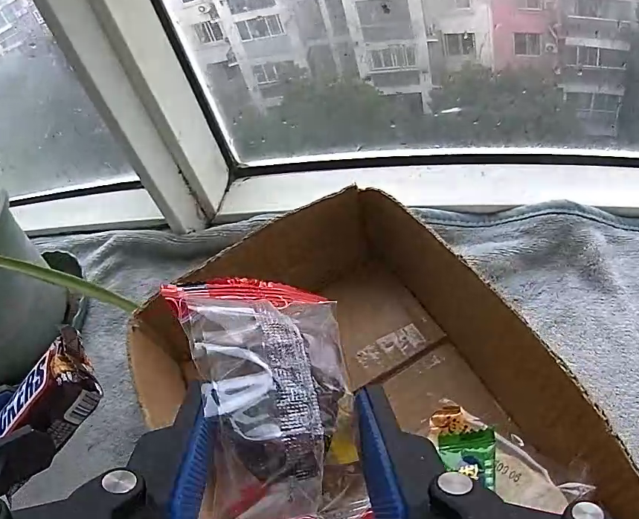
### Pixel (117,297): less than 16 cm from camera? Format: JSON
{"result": false}

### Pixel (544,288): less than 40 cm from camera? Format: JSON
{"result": true}

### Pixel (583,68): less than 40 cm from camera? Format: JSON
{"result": true}

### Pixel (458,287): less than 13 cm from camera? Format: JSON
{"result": false}

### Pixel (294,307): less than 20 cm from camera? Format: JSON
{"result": true}

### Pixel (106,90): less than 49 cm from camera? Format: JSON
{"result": true}

